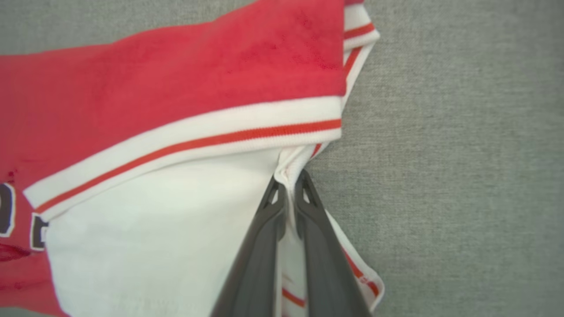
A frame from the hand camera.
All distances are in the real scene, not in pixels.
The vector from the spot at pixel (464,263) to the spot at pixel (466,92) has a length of 8.5cm.
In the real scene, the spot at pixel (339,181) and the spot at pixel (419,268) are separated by 6.0cm, point to point.
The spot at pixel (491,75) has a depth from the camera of 9.9cm.
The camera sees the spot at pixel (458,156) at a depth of 10.1cm.
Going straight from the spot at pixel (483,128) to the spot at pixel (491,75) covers 2.6cm.
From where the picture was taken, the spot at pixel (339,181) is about 10.7cm away.
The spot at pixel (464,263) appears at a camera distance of 10.4cm.
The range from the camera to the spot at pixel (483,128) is 9.9cm.
